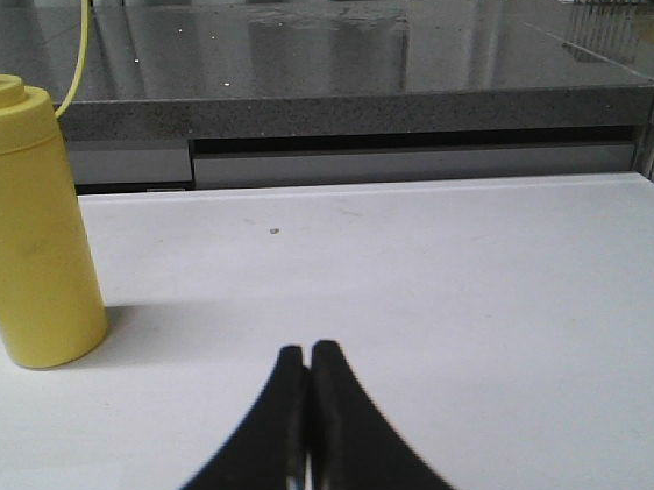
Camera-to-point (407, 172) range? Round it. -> 60 cm.
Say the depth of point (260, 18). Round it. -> 92 cm.
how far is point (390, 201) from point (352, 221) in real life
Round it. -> 5 cm.
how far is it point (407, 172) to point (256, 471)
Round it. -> 55 cm.
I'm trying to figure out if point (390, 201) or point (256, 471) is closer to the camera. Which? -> Point (256, 471).
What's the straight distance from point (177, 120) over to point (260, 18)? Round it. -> 45 cm.
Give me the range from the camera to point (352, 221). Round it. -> 53 cm.
